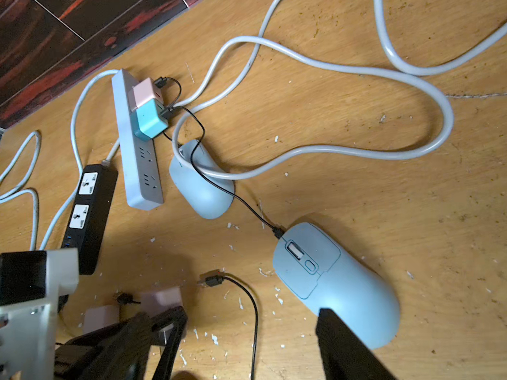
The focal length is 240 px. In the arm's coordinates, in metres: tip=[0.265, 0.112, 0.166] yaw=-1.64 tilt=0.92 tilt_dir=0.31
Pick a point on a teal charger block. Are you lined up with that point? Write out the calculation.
Teal charger block: at (152, 123)
Going straight down, the gripper lands at: (303, 304)
Gap right in the image ≈ -0.181 m
Gap up in the image ≈ 0.213 m
Image right, in the arm's axes = (cos(yaw), sin(yaw)) = (cos(-1.64), sin(-1.64)) = (-0.069, -0.998)
Image up, in the arm's axes = (-sin(yaw), cos(yaw)) = (0.998, -0.069)
Move = gap right × image right + gap up × image up = -0.181 × (-0.069, -0.998) + 0.213 × (0.998, -0.069) = (0.225, 0.166) m
Target = tip + move = (0.265, 0.112) + (0.225, 0.166) = (0.490, 0.278) m
Length of the move = √(0.225² + 0.166²) = 0.280 m
Lined up (within 0.02 m)? 0.280 ≥ 0.02, so no
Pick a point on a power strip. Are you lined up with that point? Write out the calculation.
Power strip: at (87, 222)
Going straight down, the gripper lands at: (303, 304)
Gap right in the image ≈ -0.303 m
Gap up in the image ≈ 0.095 m
Image right, in the arm's axes = (cos(yaw), sin(yaw)) = (cos(-1.64), sin(-1.64)) = (-0.069, -0.998)
Image up, in the arm's axes = (-sin(yaw), cos(yaw)) = (0.998, -0.069)
Move = gap right × image right + gap up × image up = -0.303 × (-0.069, -0.998) + 0.095 × (0.998, -0.069) = (0.116, 0.296) m
Target = tip + move = (0.265, 0.112) + (0.116, 0.296) = (0.381, 0.408) m
Length of the move = √(0.116² + 0.296²) = 0.318 m
Lined up (within 0.02 m)? 0.318 ≥ 0.02, so no
